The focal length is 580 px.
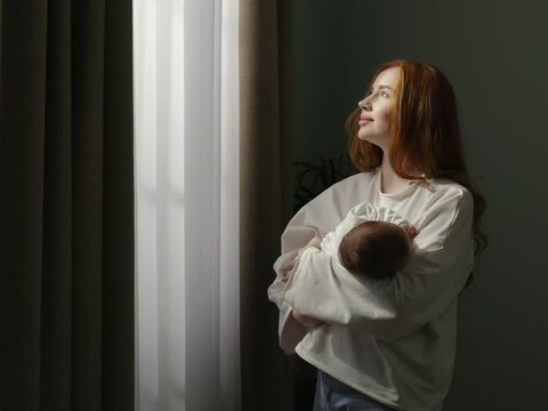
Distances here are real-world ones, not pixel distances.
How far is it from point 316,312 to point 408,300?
19 centimetres

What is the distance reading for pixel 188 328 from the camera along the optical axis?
175cm

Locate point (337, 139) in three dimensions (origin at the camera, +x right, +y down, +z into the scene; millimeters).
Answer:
(311, -322, 2843)

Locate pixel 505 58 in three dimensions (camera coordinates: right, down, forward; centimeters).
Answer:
(97, -62, 244)

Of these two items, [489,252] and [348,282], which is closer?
[348,282]

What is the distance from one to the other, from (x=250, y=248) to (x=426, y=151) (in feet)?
2.64

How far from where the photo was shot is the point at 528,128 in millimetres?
2401

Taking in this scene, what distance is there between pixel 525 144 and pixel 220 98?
51.9 inches

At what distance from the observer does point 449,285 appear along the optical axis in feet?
4.01

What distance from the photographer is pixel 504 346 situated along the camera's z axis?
243 centimetres

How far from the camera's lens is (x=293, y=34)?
2.62 metres

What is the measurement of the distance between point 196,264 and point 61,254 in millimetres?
565

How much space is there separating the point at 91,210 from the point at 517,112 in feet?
6.06

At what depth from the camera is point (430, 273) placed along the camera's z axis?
117 cm

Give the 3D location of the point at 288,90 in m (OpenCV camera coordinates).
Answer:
(0.05, -0.43, 2.17)

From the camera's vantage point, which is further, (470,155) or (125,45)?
(470,155)

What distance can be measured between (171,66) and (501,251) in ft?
5.19

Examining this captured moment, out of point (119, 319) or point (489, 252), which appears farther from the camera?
point (489, 252)

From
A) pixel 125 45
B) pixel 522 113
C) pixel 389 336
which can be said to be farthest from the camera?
pixel 522 113

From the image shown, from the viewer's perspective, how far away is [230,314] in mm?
1955

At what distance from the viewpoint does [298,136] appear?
106 inches

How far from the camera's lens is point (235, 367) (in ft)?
6.38

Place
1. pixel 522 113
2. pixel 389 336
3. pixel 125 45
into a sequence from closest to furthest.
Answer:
pixel 389 336, pixel 125 45, pixel 522 113
